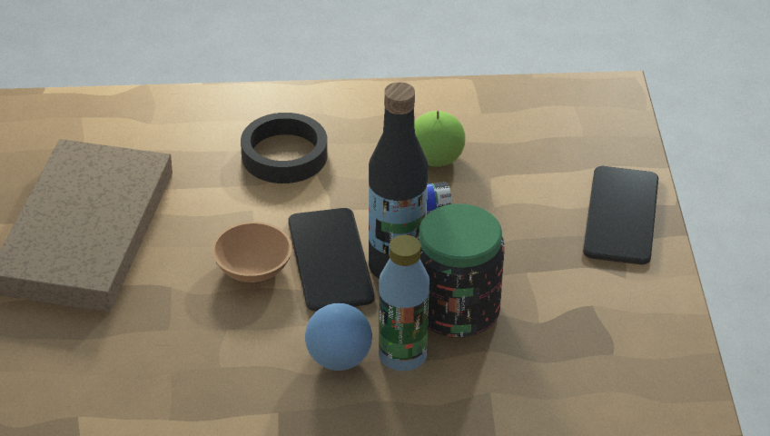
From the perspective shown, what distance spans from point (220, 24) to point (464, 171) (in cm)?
149.4

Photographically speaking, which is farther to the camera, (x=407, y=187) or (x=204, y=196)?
(x=204, y=196)

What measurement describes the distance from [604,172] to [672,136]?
3.953 feet

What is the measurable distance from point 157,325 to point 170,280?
0.222ft

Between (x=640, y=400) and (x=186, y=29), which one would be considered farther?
(x=186, y=29)

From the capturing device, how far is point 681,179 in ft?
10.183

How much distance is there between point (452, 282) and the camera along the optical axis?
1.776 meters

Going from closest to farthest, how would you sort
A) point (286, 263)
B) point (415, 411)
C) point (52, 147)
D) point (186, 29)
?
1. point (415, 411)
2. point (286, 263)
3. point (52, 147)
4. point (186, 29)

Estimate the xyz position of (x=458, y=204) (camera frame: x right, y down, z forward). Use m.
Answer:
(0.074, -0.013, 1.817)

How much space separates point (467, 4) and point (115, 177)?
1625 millimetres

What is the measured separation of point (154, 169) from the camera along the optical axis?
198.3 cm

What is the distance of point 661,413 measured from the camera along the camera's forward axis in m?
1.759

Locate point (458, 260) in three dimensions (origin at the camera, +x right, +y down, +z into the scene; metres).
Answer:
(0.072, 0.041, 1.761)

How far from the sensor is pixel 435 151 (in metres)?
1.999

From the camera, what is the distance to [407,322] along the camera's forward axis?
1754 millimetres

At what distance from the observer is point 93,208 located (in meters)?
1.933

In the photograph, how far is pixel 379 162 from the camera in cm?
180.3
